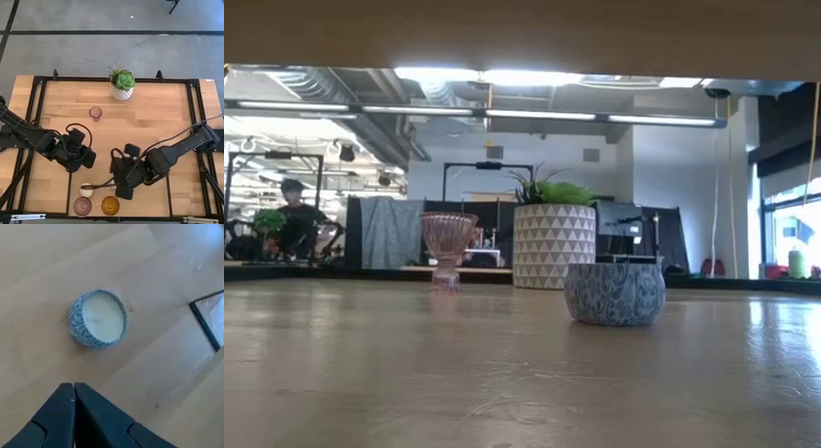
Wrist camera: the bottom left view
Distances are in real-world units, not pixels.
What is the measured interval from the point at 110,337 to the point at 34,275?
0.105 m

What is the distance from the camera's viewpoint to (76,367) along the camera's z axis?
33.0cm

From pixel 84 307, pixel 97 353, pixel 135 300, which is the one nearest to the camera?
pixel 84 307

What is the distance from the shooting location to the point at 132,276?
0.409 metres

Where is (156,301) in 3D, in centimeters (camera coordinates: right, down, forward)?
(5.6, -4.5, 42.4)

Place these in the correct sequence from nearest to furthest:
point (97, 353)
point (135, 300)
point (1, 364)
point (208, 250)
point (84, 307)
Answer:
point (1, 364) → point (84, 307) → point (97, 353) → point (135, 300) → point (208, 250)

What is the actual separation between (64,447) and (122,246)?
376 millimetres

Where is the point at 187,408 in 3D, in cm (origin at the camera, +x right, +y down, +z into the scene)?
(4.6, 4.6, 20.4)

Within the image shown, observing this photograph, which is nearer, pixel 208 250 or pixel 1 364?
pixel 1 364

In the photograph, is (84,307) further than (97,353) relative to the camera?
No

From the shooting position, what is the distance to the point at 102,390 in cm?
34.4

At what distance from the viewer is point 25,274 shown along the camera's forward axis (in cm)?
31.8

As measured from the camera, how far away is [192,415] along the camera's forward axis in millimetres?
205

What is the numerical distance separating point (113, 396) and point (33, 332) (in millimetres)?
117

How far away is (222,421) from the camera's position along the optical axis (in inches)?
8.64

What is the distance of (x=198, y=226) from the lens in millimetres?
512

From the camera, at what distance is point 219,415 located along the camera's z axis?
219 millimetres

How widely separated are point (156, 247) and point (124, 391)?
0.689 feet

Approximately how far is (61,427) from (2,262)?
275mm

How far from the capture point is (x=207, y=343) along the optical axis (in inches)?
18.25

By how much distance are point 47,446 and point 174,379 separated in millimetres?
366

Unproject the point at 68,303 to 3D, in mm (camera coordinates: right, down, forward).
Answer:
(-49, -37, 342)

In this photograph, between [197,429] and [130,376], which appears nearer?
[197,429]
